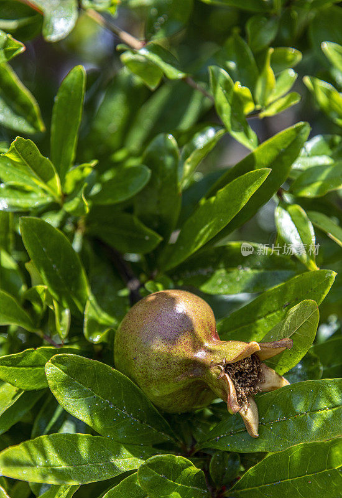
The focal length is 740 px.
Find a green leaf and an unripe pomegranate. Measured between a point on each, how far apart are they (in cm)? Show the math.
Green leaf: at (105, 401), depth: about 31.3 cm
Unripe pomegranate: at (191, 357), depth: about 31.0 cm
Difference across the image: about 4.1 cm
Depth difference = 31.3 - 31.0 = 0.3 cm
Total distance = sqrt(difference across the image^2 + depth difference^2) = sqrt(4.1^2 + 0.3^2) = 4.1 cm
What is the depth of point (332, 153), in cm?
39.3
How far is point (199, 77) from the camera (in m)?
0.429
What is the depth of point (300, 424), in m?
0.303
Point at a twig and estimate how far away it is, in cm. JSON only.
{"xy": [136, 45], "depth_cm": 41.5}
